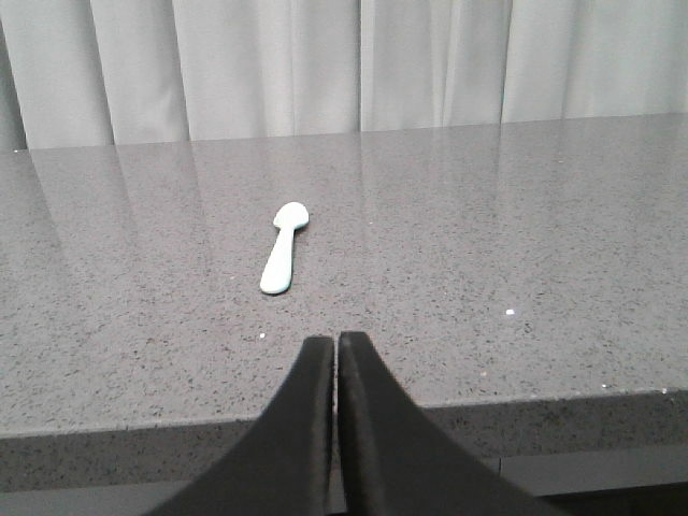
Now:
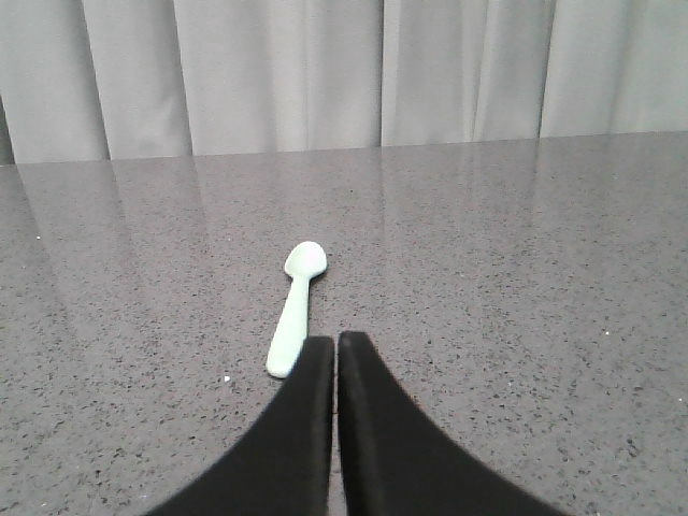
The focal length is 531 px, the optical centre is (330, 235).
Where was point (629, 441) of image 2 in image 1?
[527, 323]
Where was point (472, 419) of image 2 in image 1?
[415, 314]
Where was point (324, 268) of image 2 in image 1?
[306, 222]
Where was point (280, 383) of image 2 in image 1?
[270, 301]
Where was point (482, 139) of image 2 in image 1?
[450, 124]
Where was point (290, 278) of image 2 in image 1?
[278, 230]
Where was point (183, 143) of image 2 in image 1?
[181, 130]
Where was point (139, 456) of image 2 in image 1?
[165, 341]
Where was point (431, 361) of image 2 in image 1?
[388, 281]
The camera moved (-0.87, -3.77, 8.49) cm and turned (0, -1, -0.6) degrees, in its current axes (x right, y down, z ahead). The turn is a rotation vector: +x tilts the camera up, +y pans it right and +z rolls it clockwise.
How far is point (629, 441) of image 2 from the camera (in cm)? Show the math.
Match in image 1: (527, 323)
Lens distortion: small
Without the rotation = (527, 323) rotated by (0, 1, 0.6) degrees = (537, 326)
Shift in y = 326 − 441 = -115 px
Pixels from centre = 326 − 235 = 91 px
Depth = (focal length × move down − pixels from centre × move ahead) ÷ shift = (531 × (-3.77) − 91 × 8.49) ÷ (-115) = (-2001.87 − 772.59) ÷ (-115) = -2774.46 ÷ (-115) = 24.1 cm
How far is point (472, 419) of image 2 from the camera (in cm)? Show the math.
Match in image 1: (415, 314)
Lens distortion: small
Without the rotation = (415, 314) rotated by (0, 1, 0.6) degrees = (424, 315)
Shift in y = 315 − 419 = -104 px
Pixels from centre = 315 − 235 = 80 px
Depth = (focal length × move down − pixels from centre × move ahead) ÷ shift = (531 × (-3.77) − 80 × 8.49) ÷ (-104) = (-2001.87 − 679.2) ÷ (-104) = -2681.07 ÷ (-104) = 25.8 cm
